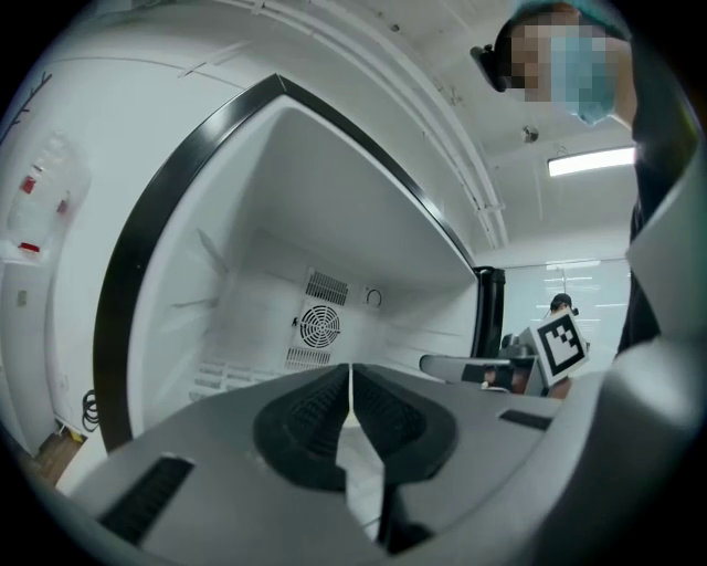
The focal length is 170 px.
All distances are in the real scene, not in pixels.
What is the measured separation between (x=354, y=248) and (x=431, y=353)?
0.801 feet

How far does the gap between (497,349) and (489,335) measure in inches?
1.24

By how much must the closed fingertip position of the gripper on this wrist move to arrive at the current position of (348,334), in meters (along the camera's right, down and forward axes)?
(-0.016, 0.058, 0.232)

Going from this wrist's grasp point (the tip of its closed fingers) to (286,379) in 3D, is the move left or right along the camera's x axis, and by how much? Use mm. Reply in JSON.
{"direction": "left", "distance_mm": 43}

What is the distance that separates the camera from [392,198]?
5.96 inches

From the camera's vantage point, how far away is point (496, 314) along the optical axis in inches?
9.51

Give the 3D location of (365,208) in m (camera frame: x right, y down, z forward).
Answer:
(0.014, -0.081, 0.173)

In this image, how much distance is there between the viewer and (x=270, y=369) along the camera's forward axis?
24.4 cm

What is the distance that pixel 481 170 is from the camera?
1220mm

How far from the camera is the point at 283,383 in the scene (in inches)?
2.89

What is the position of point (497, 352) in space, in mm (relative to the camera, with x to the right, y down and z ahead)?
(255, 124, 225)

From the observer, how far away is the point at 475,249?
96.71 inches

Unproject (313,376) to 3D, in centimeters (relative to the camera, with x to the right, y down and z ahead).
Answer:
(-2.2, 5.3, 8.5)

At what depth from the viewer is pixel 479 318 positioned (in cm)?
25.4

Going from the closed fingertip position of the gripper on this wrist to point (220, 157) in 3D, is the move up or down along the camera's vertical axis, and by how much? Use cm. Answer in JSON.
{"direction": "up", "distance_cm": 11.5}

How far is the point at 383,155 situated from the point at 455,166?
184.4 cm

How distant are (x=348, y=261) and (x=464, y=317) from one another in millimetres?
241

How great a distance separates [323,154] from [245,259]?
19.8cm

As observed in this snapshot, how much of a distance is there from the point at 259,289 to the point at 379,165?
238mm

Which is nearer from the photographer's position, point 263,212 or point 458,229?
point 263,212

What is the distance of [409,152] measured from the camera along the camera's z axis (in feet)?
4.516

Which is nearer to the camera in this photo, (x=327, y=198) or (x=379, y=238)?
(x=327, y=198)

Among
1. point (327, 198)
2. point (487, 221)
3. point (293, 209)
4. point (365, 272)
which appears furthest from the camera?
point (487, 221)

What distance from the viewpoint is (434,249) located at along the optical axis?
21.6 cm

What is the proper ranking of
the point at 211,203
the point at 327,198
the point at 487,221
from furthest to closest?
the point at 487,221, the point at 327,198, the point at 211,203

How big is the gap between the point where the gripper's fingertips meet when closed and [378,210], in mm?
147

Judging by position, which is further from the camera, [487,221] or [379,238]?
[487,221]
